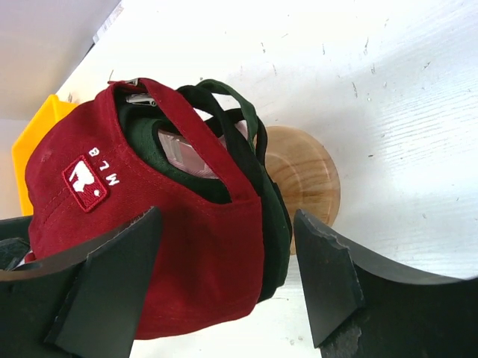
side offset from the fingertips to the red cap at 196,253 = 1.7 centimeters to the left
fingers to the dark green cap at 268,216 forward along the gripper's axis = 1.7 centimeters
lateral move to align with the dark green cap at 268,216 = 2.4 centimeters to the right
